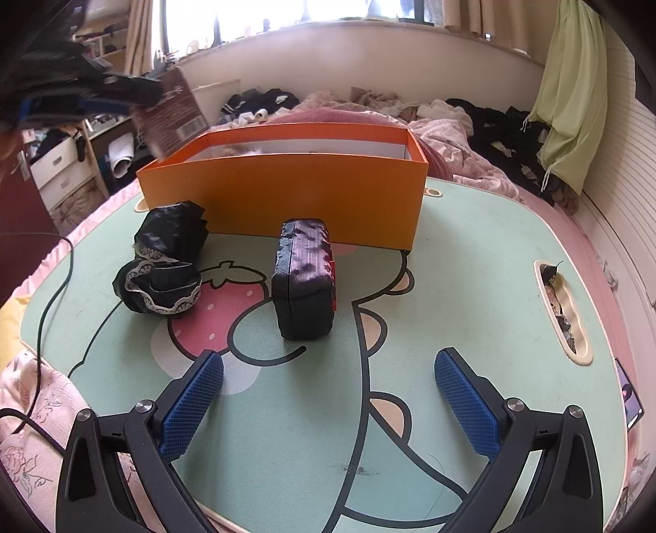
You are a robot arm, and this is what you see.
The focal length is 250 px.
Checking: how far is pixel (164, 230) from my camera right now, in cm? ~13.6 cm
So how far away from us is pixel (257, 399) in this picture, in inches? ~4.0 in
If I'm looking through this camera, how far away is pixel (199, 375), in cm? ~8.5 cm
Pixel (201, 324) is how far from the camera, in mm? ~132 mm
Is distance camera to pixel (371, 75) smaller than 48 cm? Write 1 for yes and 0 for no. 0
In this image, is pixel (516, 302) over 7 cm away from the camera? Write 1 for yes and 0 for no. 1
